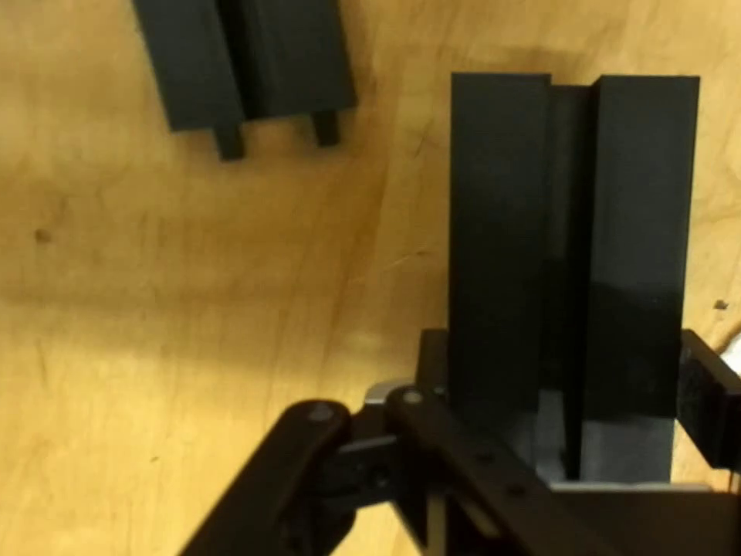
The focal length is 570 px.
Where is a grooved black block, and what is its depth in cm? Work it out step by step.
Pixel: (251, 59)
Endpoints: (157, 79), (351, 79)
Size in pixels = 351 - 157 = 194 px
Actual size ≈ 6.5 cm
Depth = focal length * actual size / size in pixels = 570 * 6.5 / 194 = 19.1 cm
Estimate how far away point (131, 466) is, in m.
0.241
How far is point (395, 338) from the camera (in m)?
0.237
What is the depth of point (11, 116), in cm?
19.8
